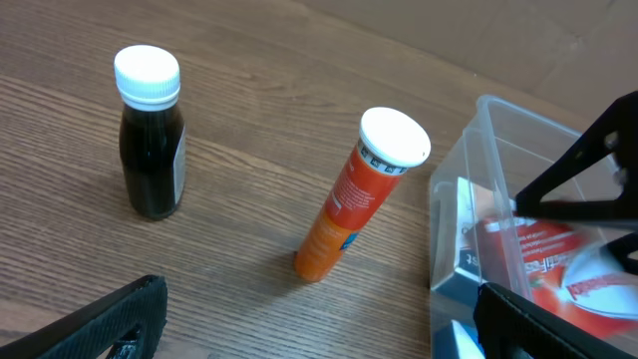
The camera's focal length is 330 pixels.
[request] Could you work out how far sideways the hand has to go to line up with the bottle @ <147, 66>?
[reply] Approximately 3.3 in to the left.
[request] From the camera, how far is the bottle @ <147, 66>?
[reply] That's 6.2 in.
